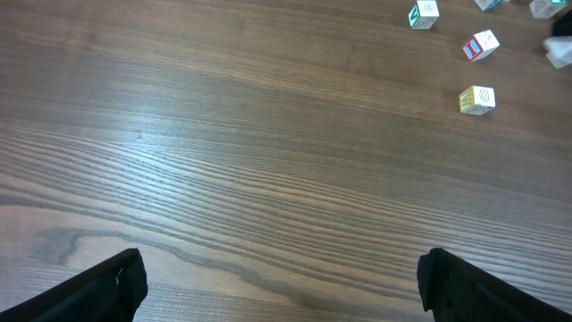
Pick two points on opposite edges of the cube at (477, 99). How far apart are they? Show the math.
Actual size ≈ 4.1 cm
Edge pixels: (477, 86), (477, 114)
Size in pixels = 114 − 86 = 28 px
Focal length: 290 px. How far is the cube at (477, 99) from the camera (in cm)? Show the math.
Depth = focal length × actual size / size in pixels = 290 × 4.1 / 28 = 42.5 cm
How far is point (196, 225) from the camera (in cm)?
34.9
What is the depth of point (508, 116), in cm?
42.8
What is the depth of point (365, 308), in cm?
34.1
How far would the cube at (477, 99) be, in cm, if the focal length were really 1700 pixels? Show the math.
Depth = focal length × actual size / size in pixels = 1700 × 4.1 / 28 = 248.9 cm
